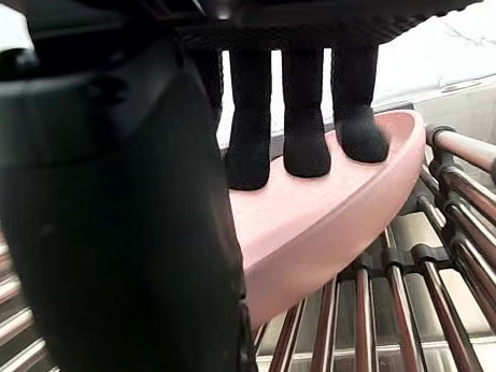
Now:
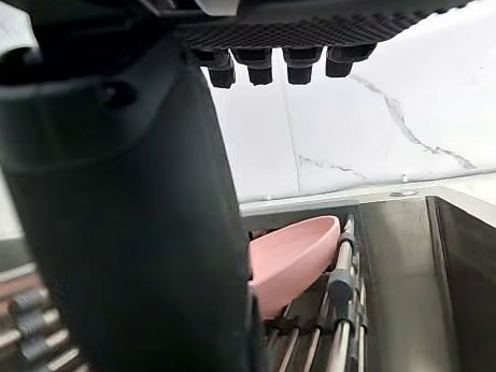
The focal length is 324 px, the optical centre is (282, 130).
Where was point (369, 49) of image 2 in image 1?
on the gripper
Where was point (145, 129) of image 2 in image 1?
on the gripper
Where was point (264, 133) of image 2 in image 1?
hidden
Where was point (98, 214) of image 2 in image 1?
on the gripper
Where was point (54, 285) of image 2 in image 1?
on the gripper
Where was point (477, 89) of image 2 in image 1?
out of view
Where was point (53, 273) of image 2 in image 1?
on the gripper
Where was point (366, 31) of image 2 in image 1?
on the gripper
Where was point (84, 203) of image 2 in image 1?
on the gripper
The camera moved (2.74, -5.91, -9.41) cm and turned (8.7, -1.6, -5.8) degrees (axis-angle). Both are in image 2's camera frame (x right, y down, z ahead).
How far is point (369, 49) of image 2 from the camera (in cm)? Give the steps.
In image 1: it moves with the camera, so can't triangulate
Estimated depth ≈ 10.9 cm
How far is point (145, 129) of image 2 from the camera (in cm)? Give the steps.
In image 1: it moves with the camera, so can't triangulate
Estimated depth ≈ 5.5 cm
